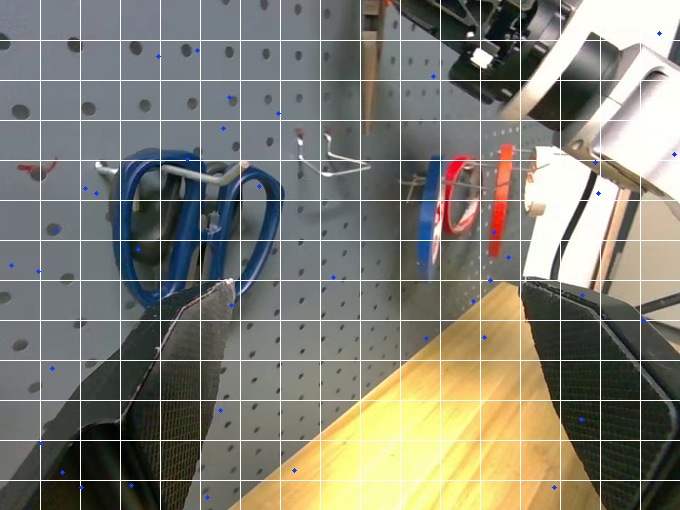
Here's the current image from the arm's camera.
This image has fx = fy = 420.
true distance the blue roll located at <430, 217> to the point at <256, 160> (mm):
141
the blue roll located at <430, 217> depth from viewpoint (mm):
321
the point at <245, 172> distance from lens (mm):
202
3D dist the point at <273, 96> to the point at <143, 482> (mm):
224
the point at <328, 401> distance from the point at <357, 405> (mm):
52
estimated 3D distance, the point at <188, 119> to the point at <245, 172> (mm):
44
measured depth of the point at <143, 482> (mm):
62
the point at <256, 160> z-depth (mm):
250
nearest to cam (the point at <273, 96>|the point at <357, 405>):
point at <273, 96>
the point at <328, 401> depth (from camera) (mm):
394
